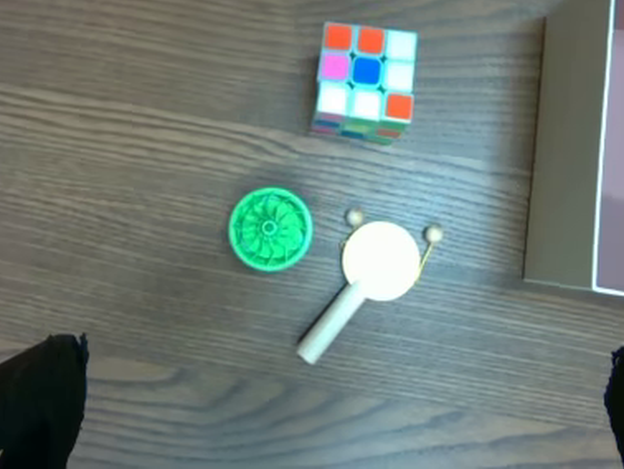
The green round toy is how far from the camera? 331 millimetres.
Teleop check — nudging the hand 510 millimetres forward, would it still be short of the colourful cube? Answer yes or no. No.
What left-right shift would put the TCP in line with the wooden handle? 7 millimetres left.
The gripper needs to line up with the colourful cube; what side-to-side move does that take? 9 millimetres right.
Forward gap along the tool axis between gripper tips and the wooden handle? 192 millimetres.
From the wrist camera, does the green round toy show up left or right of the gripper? Left.
